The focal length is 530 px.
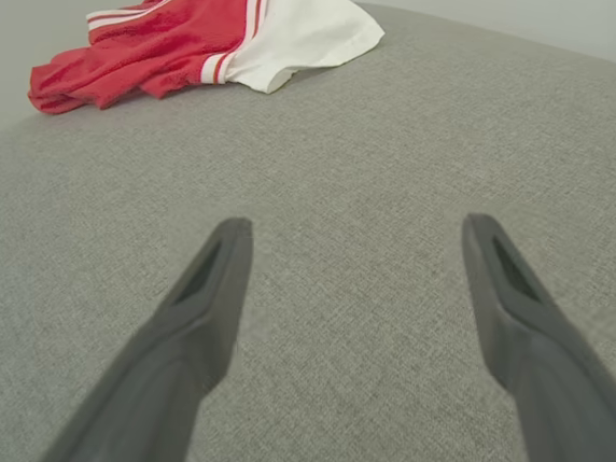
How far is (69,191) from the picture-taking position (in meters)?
0.347

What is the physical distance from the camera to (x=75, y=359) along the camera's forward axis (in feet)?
0.798

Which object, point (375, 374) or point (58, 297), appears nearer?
point (375, 374)

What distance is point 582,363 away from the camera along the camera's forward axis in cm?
6.9

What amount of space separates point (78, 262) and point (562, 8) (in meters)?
0.516

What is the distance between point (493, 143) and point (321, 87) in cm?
14.2

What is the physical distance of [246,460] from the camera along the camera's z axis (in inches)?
7.21

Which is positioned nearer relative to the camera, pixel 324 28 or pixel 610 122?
pixel 610 122

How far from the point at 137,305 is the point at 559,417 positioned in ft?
0.713

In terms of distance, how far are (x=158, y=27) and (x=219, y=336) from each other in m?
0.459

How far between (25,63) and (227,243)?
102.4 cm

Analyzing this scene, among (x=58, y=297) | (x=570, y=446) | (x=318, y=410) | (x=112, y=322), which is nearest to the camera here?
(x=570, y=446)

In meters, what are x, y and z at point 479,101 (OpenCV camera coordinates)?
(0.107, -0.081, 0.315)

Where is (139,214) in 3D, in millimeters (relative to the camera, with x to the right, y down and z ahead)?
(-92, -10, 304)

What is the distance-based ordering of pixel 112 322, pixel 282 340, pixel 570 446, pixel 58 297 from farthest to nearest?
pixel 58 297 → pixel 112 322 → pixel 282 340 → pixel 570 446

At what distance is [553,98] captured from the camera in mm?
302

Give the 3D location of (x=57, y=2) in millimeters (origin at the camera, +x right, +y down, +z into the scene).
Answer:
(-433, -399, 953)

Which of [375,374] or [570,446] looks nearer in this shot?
[570,446]

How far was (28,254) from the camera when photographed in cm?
31.0

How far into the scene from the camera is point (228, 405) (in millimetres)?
200

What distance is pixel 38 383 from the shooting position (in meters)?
0.242

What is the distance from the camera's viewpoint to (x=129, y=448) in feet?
0.219

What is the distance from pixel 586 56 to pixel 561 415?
365 mm
